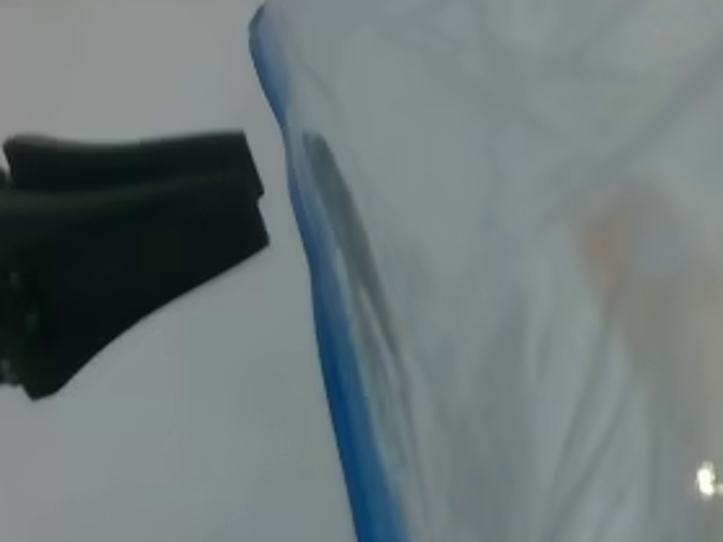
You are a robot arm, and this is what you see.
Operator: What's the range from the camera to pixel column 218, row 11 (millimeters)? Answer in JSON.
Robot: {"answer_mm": 703}
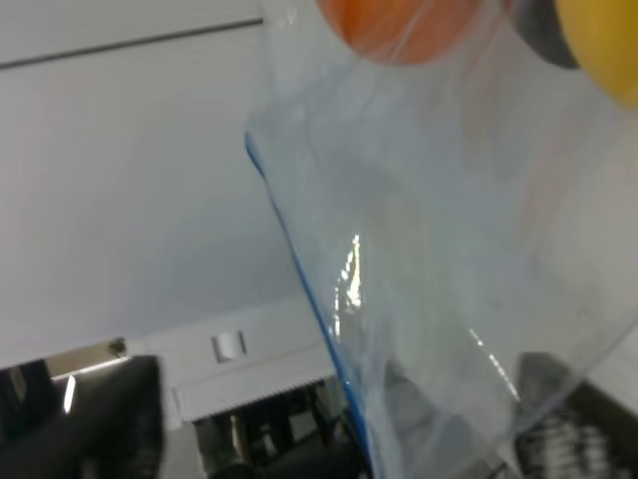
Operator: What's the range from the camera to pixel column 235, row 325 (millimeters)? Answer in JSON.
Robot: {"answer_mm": 1870}
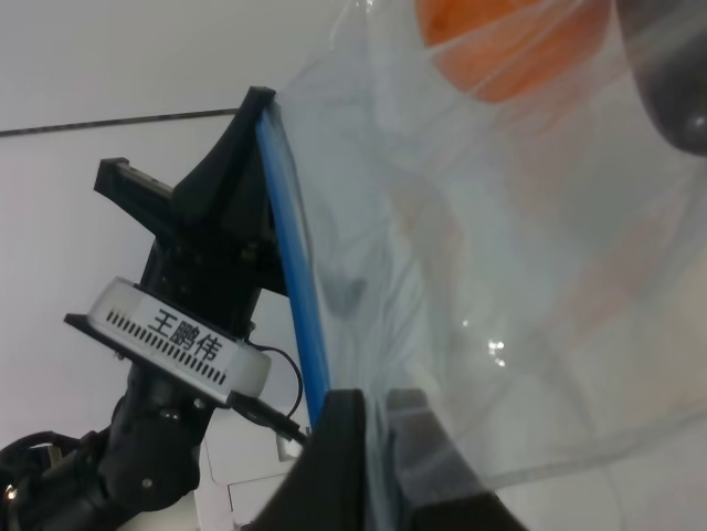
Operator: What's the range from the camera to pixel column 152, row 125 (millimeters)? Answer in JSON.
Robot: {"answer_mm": 689}
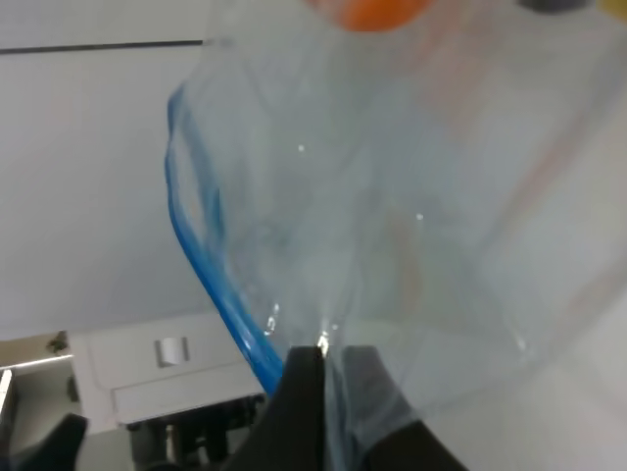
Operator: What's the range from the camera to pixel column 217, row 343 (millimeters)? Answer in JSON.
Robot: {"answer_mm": 1945}
